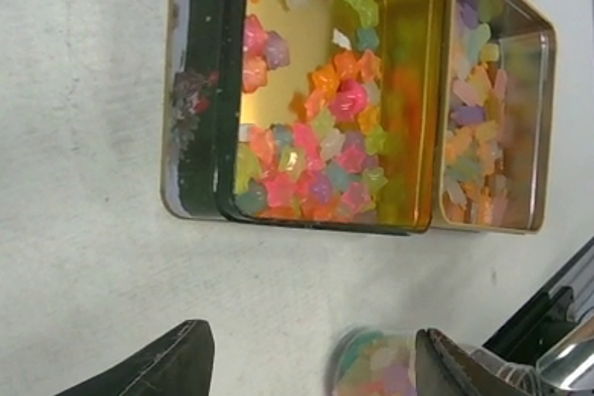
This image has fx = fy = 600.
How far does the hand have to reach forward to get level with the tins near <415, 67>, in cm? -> 27.8
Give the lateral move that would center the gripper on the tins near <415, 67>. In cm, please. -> right by 5.6
